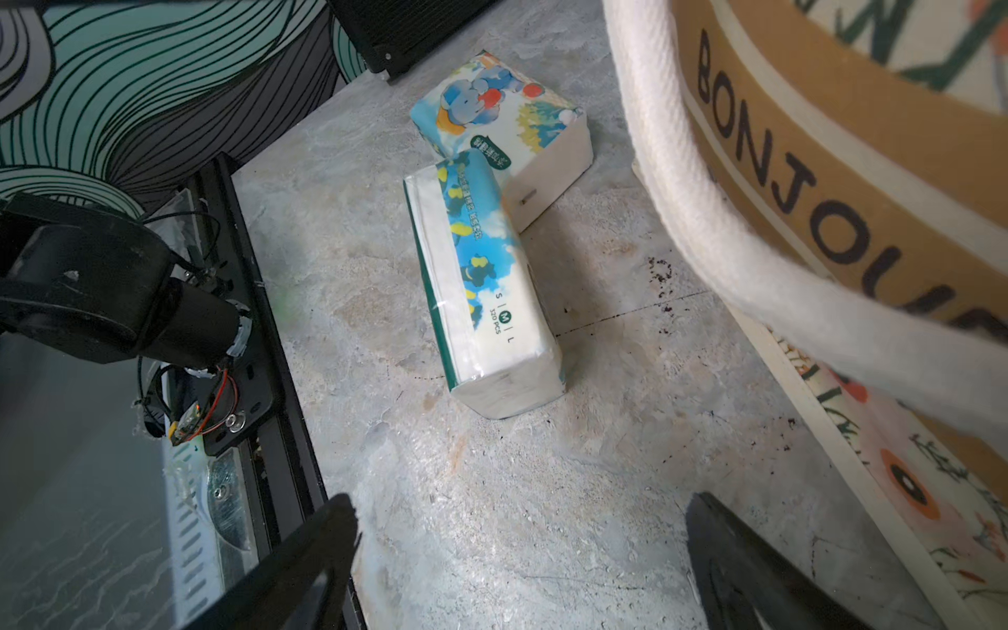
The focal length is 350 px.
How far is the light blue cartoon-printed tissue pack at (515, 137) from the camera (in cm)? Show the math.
True size ~ 14.5 cm
Opposite edges: (451, 75), (567, 187)
Size in pixels = sqrt((567 - 451)**2 + (187 - 75)**2) = 161 px
Distance = focal length * true size / size in pixels = 350 * 14.5 / 161 = 31.5 cm
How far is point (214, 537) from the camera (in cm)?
26.9
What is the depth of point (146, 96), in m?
0.433
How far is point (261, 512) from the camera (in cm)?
26.7
